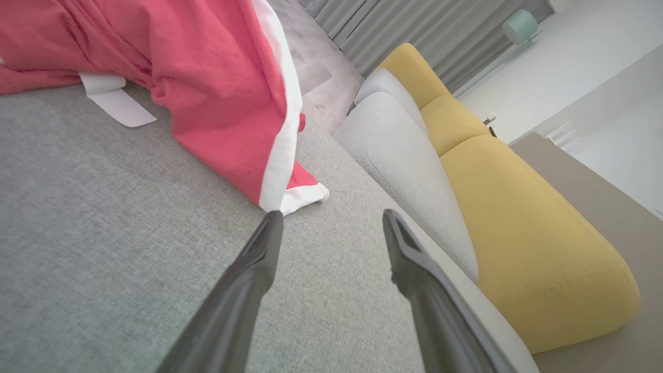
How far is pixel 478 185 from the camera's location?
1183 millimetres

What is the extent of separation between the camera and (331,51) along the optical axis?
279.2 cm

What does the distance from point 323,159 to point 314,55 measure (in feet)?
7.135

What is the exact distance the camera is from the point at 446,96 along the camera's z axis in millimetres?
2479

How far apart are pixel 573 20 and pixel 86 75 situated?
362.5 cm

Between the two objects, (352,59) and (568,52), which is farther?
(352,59)

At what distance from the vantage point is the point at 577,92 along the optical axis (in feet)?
5.111

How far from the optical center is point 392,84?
1.985m

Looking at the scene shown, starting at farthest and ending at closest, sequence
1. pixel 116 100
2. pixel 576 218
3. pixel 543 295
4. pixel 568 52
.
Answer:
pixel 568 52
pixel 576 218
pixel 543 295
pixel 116 100

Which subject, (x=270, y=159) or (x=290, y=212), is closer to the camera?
(x=270, y=159)

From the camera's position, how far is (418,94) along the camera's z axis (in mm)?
2615

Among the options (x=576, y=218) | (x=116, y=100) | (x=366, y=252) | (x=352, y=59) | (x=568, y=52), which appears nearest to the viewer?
(x=116, y=100)

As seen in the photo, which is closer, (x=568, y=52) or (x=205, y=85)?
(x=205, y=85)

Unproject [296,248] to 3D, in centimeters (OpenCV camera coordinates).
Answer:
(-2.9, 4.1, 20.7)

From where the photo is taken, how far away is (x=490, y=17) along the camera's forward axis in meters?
2.834

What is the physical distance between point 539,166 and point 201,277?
1.824m

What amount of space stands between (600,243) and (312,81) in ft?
5.435

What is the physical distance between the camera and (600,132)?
1.552 m

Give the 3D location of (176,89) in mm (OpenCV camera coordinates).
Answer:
(-95, -66, 152)

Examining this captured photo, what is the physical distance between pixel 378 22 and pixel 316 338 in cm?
370.8

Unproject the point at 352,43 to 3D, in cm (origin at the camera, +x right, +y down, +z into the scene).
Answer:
(25.9, -198.5, 322.6)

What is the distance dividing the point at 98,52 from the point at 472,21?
382.9cm

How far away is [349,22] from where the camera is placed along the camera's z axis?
310.5 centimetres
